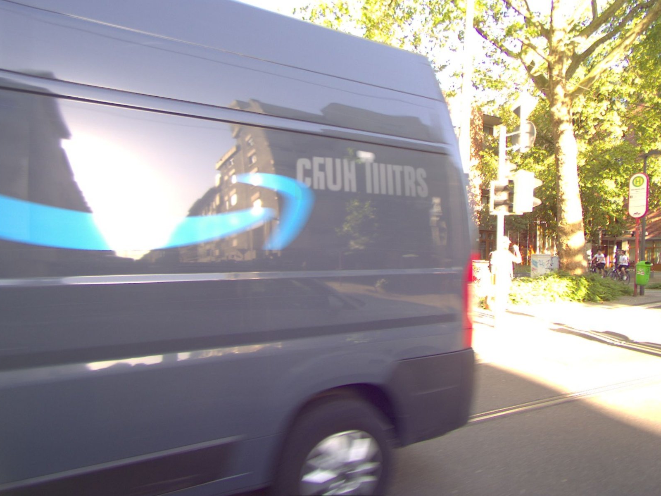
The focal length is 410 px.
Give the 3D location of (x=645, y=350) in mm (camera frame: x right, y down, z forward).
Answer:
(5047, 1575, 6430)

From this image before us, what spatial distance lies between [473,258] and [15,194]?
226cm

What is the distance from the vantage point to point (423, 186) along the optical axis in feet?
7.54

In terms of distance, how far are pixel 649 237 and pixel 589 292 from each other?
126ft

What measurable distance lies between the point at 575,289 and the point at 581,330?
4.67 m

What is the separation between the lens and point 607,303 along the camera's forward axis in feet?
34.9

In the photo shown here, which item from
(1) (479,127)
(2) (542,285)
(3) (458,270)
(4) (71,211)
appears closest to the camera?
(4) (71,211)

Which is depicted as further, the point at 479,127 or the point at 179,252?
the point at 479,127

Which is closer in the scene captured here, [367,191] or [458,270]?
[367,191]

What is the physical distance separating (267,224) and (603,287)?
13187mm

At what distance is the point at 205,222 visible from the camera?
5.72 feet

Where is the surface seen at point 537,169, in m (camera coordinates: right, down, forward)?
(14.66, -5.38, 28.65)

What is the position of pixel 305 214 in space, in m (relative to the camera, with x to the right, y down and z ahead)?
(-0.12, -0.15, 1.93)

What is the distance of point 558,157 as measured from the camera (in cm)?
1262

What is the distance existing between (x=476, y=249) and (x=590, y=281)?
11.7 meters

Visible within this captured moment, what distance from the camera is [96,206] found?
1587 millimetres

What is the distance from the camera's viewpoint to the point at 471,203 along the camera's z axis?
8.26 feet

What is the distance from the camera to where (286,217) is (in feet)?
6.18

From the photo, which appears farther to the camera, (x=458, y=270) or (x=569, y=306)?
(x=569, y=306)

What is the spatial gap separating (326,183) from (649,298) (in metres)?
13.2

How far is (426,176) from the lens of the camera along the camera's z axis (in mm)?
2333

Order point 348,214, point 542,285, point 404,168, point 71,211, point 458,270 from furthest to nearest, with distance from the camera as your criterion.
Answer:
point 542,285
point 458,270
point 404,168
point 348,214
point 71,211

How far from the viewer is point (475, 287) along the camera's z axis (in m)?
2.50
